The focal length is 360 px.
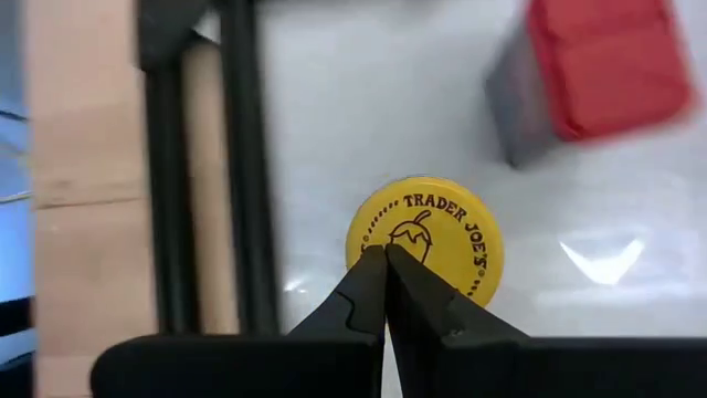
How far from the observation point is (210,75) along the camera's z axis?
21.6cm

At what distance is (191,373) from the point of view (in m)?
0.034

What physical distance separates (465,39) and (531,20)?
0.266 feet

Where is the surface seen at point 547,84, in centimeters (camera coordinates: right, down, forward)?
(6.8, -4.2, 12.6)

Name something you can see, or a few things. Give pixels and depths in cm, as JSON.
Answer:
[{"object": "yellow-lidded spice jar", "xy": [425, 243], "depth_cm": 11.2}]

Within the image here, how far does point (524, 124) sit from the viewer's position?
16.7 centimetres

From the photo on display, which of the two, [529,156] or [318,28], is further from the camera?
[318,28]

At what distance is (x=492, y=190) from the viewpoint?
201 mm

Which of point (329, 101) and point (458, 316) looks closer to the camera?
point (458, 316)

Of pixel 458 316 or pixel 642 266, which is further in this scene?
pixel 642 266

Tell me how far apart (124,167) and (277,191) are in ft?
0.335

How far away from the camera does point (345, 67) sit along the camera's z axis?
0.215 metres

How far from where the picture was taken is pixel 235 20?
0.700 ft

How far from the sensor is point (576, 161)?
7.61 inches

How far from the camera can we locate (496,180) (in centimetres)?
20.1

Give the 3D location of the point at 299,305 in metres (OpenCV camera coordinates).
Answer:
(-0.035, 0.064, 0.221)

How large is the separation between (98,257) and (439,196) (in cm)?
23.4

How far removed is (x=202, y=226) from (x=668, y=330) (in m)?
0.266
